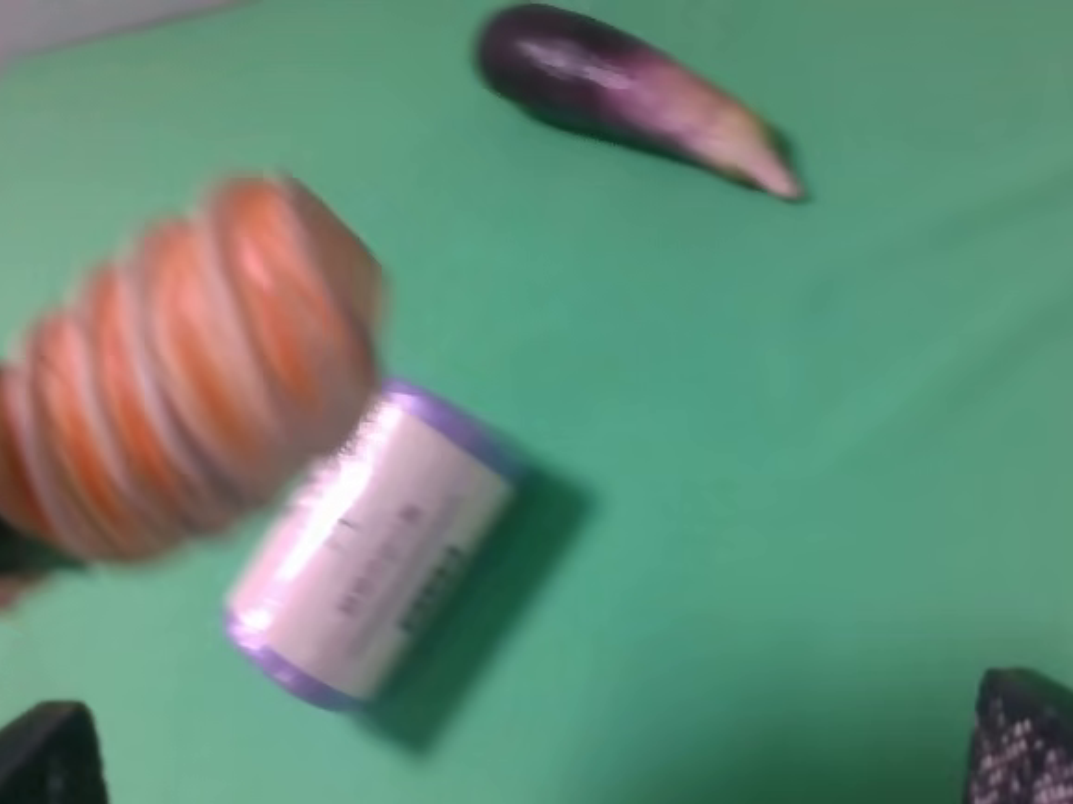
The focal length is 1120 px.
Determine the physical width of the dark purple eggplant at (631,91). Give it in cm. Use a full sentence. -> The span of the dark purple eggplant at (631,91) from edge to edge is 3.8cm.
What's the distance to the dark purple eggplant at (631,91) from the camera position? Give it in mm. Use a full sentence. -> The dark purple eggplant at (631,91) lies at roughly 454mm from the camera.
